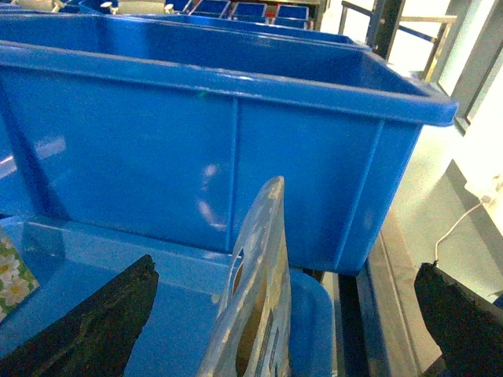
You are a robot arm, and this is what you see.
how far is the flower-printed bag at (18,282) off the gripper centerline, left or right? 207 millimeters left.
What distance along the pointing axis separates the jaws from the flower-printed bag at (18,282)? ~106 millimeters.
Which way, up or down in its own camera frame, should the end effector shift to point directly at the flower-printed bag at (18,282)? Down.
